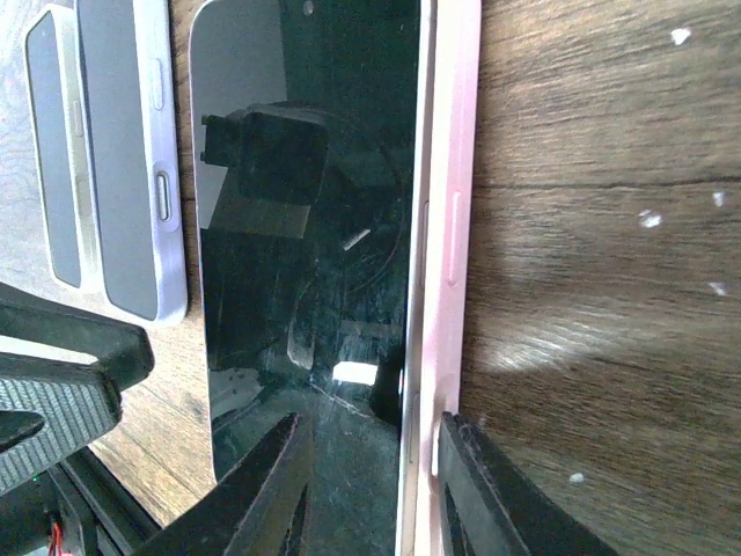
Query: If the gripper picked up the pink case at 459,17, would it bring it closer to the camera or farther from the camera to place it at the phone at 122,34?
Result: farther
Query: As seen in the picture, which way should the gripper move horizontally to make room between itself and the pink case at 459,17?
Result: left
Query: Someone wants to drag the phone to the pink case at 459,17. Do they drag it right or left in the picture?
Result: right
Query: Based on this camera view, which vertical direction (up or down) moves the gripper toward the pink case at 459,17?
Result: up
